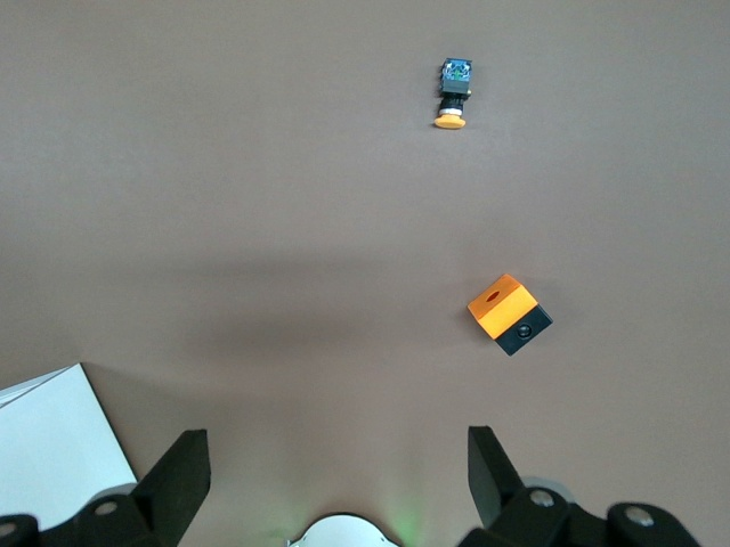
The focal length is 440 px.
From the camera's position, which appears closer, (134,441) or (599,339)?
(599,339)

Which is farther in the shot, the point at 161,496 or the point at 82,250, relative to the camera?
the point at 82,250

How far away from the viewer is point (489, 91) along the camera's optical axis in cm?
56.6

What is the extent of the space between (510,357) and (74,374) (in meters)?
0.641

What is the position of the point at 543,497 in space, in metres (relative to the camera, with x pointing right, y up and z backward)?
(0.042, -0.053, -0.103)

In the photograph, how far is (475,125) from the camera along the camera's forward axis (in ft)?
1.888

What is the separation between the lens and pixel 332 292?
63.1cm

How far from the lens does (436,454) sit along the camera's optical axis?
0.679 metres

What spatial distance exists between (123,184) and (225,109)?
17.8 cm

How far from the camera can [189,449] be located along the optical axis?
0.450ft

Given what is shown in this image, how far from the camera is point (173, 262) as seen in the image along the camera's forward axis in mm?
631

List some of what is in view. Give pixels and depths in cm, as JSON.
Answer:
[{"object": "table", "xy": [337, 448], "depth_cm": 68.3}]

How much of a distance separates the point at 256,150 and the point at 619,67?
0.481 m

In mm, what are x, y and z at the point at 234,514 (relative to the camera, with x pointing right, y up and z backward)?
(-218, -392, -717)

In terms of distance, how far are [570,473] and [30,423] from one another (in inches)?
29.80

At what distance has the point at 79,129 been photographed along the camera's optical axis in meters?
0.596

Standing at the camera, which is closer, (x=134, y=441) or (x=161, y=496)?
(x=161, y=496)

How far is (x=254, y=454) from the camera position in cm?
69.1
